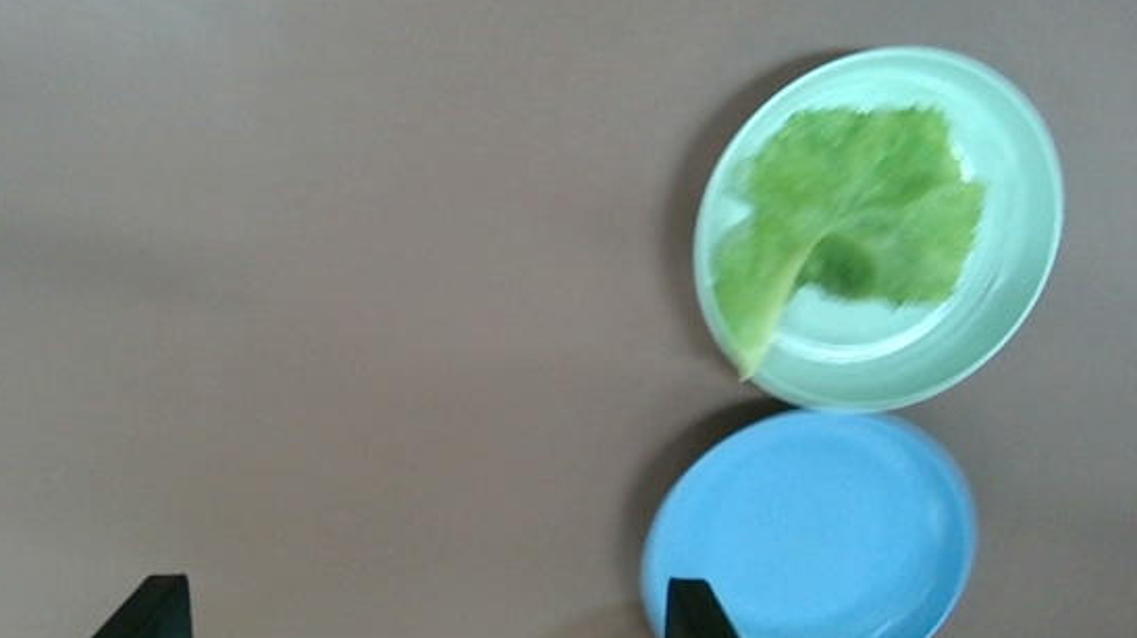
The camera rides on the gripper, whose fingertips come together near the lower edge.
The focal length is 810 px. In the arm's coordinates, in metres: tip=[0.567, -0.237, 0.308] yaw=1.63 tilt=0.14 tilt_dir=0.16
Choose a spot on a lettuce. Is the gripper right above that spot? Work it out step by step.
Lettuce: pixel (867, 210)
Where the gripper would land: (452, 303)
Error right in the picture ~ 0.227 m
Error up in the picture ~ 0.053 m
Picture right, in the arm's axes = (cos(yaw), sin(yaw)) = (cos(1.63), sin(1.63)) = (-0.059, 0.998)
Picture up, in the arm's axes = (-sin(yaw), cos(yaw)) = (-0.998, -0.059)
Move = error right * picture right + error up * picture up = 0.227 * (-0.059, 0.998) + 0.053 * (-0.998, -0.059) = (-0.066, 0.223) m
Target = tip + move = (0.567, -0.237) + (-0.066, 0.223) = (0.501, -0.014) m
Length of the move = sqrt((-0.066)**2 + 0.223**2) = 0.233 m
Lined up (within 0.02 m)? 0.233 >= 0.02, so no
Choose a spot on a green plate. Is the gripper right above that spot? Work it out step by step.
Green plate: pixel (853, 356)
Where the gripper would land: (452, 303)
Error right in the picture ~ 0.231 m
Error up in the picture ~ -0.033 m
Picture right, in the arm's axes = (cos(yaw), sin(yaw)) = (cos(1.63), sin(1.63)) = (-0.059, 0.998)
Picture up, in the arm's axes = (-sin(yaw), cos(yaw)) = (-0.998, -0.059)
Move = error right * picture right + error up * picture up = 0.231 * (-0.059, 0.998) + (-0.033) * (-0.998, -0.059) = (0.019, 0.232) m
Target = tip + move = (0.567, -0.237) + (0.019, 0.232) = (0.586, -0.005) m
Length of the move = sqrt(0.019**2 + 0.232**2) = 0.233 m
Lined up (within 0.02 m)? 0.233 >= 0.02, so no
